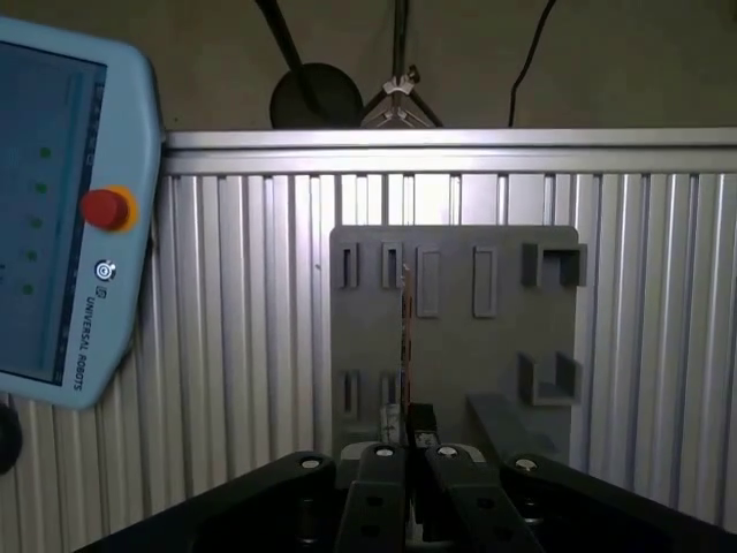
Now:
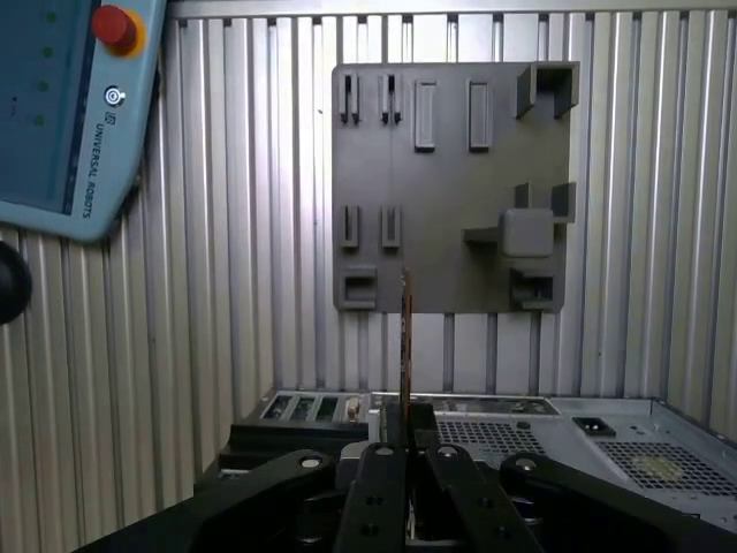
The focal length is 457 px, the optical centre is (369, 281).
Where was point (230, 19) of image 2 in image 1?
[225, 175]
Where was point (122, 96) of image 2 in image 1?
[113, 269]
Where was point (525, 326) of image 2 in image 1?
hidden
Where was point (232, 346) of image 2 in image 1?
hidden
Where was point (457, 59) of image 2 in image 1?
[461, 220]
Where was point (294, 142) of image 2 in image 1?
[291, 301]
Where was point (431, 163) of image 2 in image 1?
[434, 328]
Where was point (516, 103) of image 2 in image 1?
[521, 269]
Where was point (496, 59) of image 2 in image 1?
[501, 220]
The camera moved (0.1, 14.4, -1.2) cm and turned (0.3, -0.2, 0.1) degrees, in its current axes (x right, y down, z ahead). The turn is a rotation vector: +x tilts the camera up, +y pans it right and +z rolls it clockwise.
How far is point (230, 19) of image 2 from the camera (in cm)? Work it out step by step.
Same point in image 1: (225, 175)
Lens distortion: small
With the camera's turn undone = (225, 175) rotated by (-0.3, 0.2, -0.1) degrees = (227, 178)
Disparity in y = 178 - 19 = 159 px
Pixels from centre = 178 - 281 = -103 px
Depth = (focal length * move down - pixels from centre * move ahead) / disparity = (457 * 14.4 - (-103) * (-1.2)) / 159 = (6580.8 - 123.6) / 159 = 6457.2 / 159 = 40.6 cm
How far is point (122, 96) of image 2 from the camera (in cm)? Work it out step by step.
Same point in image 1: (113, 269)
Lens distortion: small
With the camera's turn undone = (113, 269) rotated by (-0.3, 0.2, -0.1) degrees = (115, 272)
Disparity in y = 272 - 96 = 176 px
Pixels from centre = 272 - 281 = -9 px
Depth = (focal length * move down - pixels from centre * move ahead) / disparity = (457 * 14.4 - (-9) * (-1.2)) / 176 = (6580.8 - 10.8) / 176 = 6570 / 176 = 37.3 cm
